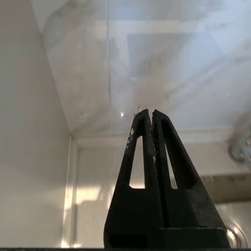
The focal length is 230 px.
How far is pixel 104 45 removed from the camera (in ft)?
1.224

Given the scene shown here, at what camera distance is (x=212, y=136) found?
56.8cm

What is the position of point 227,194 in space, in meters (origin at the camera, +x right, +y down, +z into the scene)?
(0.286, 0.195, 0.626)

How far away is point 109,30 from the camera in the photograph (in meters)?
0.356

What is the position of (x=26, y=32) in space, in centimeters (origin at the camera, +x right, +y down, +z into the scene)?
(-13.4, -12.6, 31.2)

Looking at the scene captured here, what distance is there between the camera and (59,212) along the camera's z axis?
40.2 cm

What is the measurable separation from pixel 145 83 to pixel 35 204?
27.6cm

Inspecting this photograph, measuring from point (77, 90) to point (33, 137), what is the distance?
0.478ft

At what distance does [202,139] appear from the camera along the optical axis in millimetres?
575

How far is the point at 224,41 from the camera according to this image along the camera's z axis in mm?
378

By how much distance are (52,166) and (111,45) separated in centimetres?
22.4

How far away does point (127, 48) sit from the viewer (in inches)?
14.91

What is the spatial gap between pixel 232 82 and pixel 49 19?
34.6 cm

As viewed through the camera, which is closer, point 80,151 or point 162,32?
point 162,32

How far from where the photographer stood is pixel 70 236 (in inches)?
16.08

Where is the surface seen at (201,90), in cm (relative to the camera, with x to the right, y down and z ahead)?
(15.3, -7.0, 45.3)

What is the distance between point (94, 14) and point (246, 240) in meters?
0.716

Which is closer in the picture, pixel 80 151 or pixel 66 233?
pixel 66 233

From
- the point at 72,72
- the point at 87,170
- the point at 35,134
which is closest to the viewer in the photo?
the point at 35,134

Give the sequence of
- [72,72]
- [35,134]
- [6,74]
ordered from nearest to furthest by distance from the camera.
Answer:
1. [6,74]
2. [35,134]
3. [72,72]

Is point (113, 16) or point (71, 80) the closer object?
point (113, 16)

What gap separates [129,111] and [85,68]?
134 millimetres

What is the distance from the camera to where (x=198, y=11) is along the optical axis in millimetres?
339
